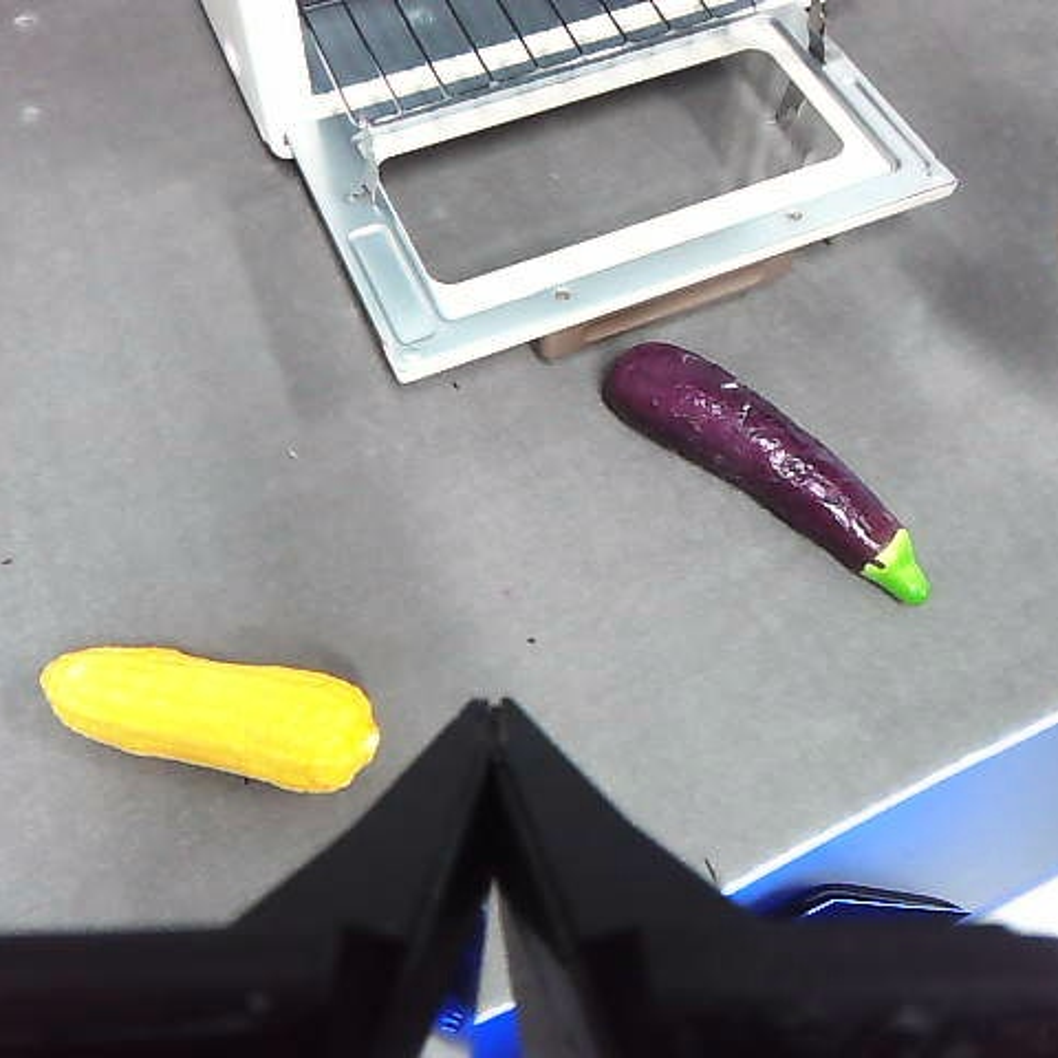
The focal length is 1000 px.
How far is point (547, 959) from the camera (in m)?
0.085
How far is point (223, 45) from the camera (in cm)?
53.6
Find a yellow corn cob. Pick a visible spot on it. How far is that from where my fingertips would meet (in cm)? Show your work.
Where the fingertips would meet: at (498, 771), depth ≈ 12.3 cm
Yellow corn cob: at (210, 717), depth ≈ 37.4 cm
Ahead = object depth − fingertip depth = 37.4 − 12.3 = 25.1 cm
Right of the fingertips ≈ -10.5 cm
Down from the fingertips ≈ 4.0 cm
Distance = √(ahead² + right² + down²) = √(25.1² + (-10.5)² + 4.0²) = 27.5 cm
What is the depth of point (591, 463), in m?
0.472
